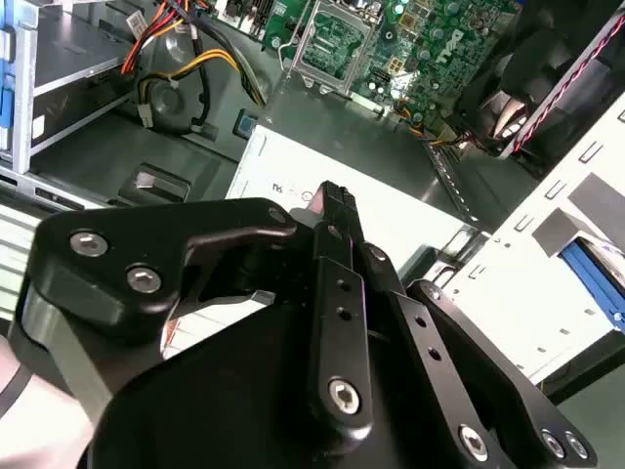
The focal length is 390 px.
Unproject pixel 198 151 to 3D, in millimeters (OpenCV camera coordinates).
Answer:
(-102, -73, 349)

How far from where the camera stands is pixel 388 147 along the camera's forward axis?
0.873ft

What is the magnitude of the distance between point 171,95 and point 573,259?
393 mm

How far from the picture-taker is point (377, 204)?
0.711 ft

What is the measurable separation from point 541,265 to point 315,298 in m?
0.433

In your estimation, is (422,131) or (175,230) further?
(422,131)

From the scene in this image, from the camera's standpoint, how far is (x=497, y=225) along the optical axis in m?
0.208

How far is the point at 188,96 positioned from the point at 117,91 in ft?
0.196

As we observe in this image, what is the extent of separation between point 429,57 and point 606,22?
0.135 meters

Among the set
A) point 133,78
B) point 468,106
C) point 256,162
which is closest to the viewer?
point 256,162

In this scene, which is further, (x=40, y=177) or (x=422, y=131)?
(x=422, y=131)

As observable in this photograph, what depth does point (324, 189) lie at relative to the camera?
159mm

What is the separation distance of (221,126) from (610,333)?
1901 mm

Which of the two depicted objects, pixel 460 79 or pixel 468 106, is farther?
pixel 460 79

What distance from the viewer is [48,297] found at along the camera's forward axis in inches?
2.74

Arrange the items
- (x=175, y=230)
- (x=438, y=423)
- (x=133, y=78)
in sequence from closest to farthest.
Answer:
1. (x=438, y=423)
2. (x=175, y=230)
3. (x=133, y=78)

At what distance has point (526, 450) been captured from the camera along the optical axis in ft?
0.253

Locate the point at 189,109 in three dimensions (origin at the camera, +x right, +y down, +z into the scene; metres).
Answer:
(-0.108, -0.109, 0.341)

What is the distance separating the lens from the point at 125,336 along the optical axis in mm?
69

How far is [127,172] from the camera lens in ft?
0.895

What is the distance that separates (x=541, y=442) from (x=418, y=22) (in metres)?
0.292

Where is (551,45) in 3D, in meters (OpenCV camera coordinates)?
(0.123, -0.096, 0.196)

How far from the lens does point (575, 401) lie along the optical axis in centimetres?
182.1
